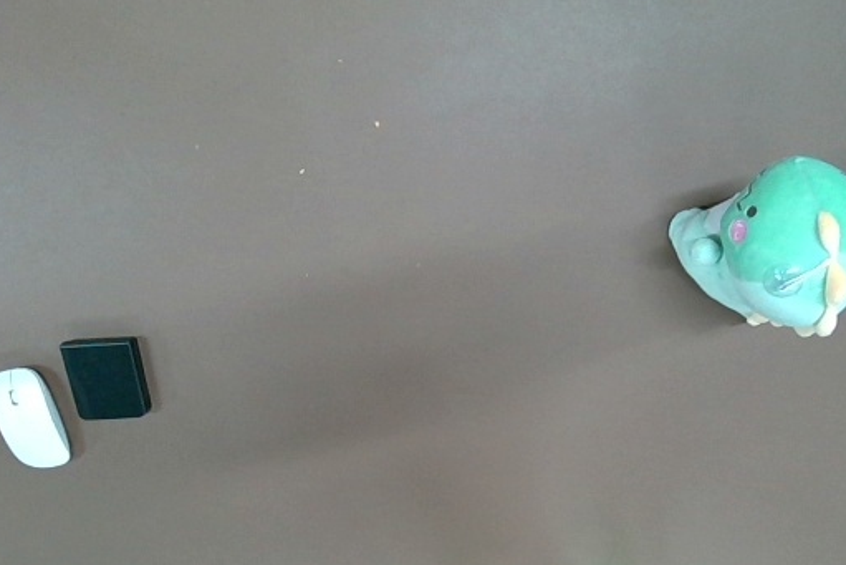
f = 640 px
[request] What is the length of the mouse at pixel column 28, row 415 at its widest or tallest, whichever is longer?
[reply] 114 mm
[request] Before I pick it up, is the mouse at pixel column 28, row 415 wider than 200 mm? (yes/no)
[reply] No
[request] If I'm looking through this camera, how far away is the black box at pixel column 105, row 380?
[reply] 651 mm
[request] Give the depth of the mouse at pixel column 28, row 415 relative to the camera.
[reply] 661 mm
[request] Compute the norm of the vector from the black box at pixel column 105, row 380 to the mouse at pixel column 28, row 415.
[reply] 94 mm
